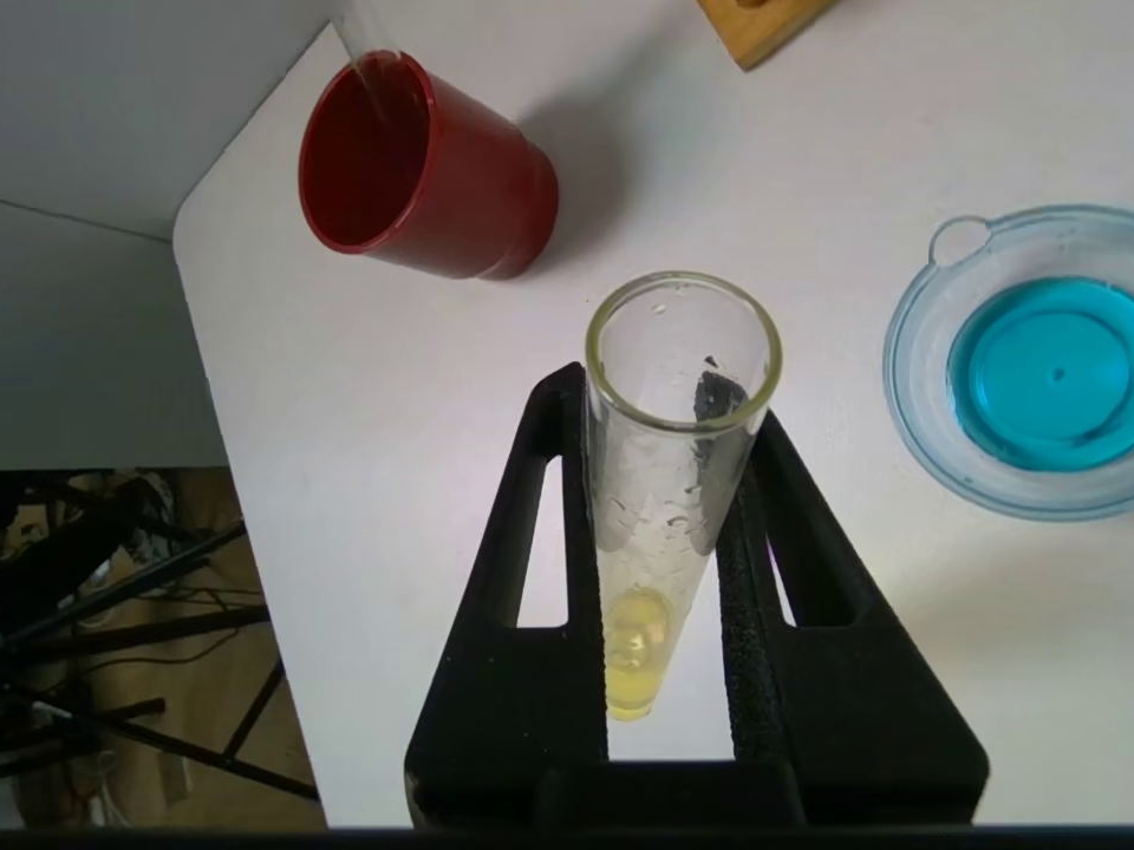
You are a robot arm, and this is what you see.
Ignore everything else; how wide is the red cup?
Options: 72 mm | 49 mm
72 mm
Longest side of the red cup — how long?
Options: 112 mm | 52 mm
112 mm
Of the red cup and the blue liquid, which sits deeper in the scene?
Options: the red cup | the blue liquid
the red cup
